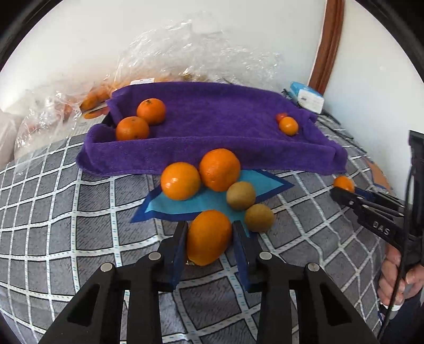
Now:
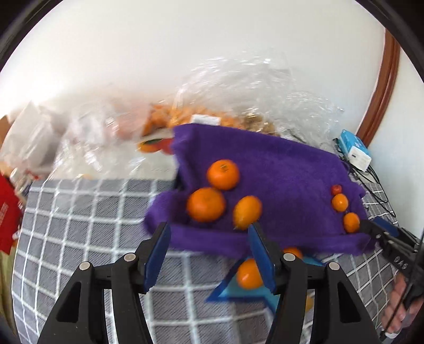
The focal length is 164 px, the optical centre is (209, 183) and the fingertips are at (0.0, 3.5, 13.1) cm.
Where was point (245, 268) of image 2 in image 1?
[173, 171]
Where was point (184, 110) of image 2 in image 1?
[123, 79]
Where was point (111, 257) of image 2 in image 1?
[52, 197]
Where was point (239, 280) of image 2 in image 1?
[165, 186]
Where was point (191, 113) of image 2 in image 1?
[130, 81]
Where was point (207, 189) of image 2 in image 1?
[132, 117]
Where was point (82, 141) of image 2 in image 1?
[37, 124]
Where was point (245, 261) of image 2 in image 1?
[173, 164]
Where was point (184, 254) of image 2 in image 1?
[112, 178]
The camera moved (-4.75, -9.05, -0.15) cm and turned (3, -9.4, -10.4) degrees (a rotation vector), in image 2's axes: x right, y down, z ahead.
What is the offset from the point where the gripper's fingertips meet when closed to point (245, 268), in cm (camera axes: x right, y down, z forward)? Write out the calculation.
Match in image 1: (173, 171)
Lens distortion: too large to triangulate
Depth: about 14.2 cm
Right of the camera: about 3.5 cm
Down from the camera: about 8.3 cm
Offset = (right, down, depth) - fingertips = (3.5, 8.3, 14.2) - (0.0, 3.5, 13.1) = (3.5, 4.8, 1.1) cm
Is that point where the fingertips would close? no
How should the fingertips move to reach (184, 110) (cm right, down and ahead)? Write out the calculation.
Match in image 1: (123, 79)
Lens distortion: too large to triangulate
Depth: about 30.9 cm
Right of the camera: about -5.1 cm
Down from the camera: about -15.1 cm
Offset = (right, down, depth) - fingertips = (-5.1, -15.1, 30.9) - (0.0, 3.5, 13.1) = (-5.1, -18.6, 17.8) cm
Is that point where the fingertips would close? no
